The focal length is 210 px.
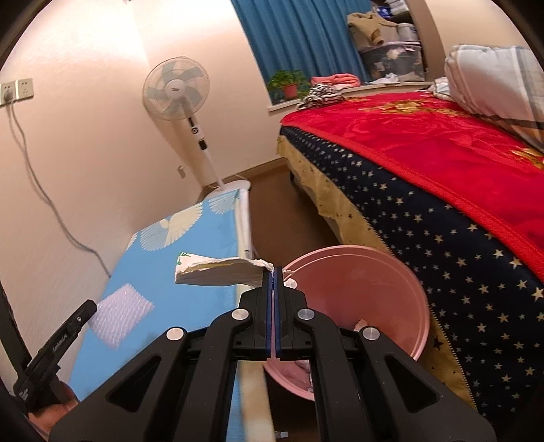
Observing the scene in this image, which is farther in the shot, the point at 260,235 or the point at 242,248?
the point at 260,235

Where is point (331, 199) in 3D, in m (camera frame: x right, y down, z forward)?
(0.158, -0.064, 0.540)

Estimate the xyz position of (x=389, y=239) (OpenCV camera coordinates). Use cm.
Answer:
(18.6, 2.5, 29.2)

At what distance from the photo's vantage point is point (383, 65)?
147.6cm

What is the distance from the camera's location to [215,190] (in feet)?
5.141

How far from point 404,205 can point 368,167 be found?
10.5 cm

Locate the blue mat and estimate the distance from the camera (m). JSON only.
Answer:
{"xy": [163, 258], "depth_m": 0.485}

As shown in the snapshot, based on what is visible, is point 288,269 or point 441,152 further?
point 288,269

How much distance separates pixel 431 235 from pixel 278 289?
20.2 cm

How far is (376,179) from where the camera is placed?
0.285 meters

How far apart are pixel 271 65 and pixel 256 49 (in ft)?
0.833

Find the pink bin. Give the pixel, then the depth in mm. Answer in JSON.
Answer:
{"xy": [374, 272], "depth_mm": 316}

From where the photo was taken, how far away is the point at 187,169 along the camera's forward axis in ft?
4.812

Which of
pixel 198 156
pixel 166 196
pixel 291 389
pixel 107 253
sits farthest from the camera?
pixel 198 156

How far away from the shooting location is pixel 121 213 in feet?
2.104

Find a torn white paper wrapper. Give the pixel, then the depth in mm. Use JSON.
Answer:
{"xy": [221, 272], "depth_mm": 120}

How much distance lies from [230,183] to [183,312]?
136.3 cm

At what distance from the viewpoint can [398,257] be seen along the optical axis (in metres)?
0.280

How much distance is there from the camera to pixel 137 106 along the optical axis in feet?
2.899

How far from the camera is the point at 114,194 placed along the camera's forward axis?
24.40 inches
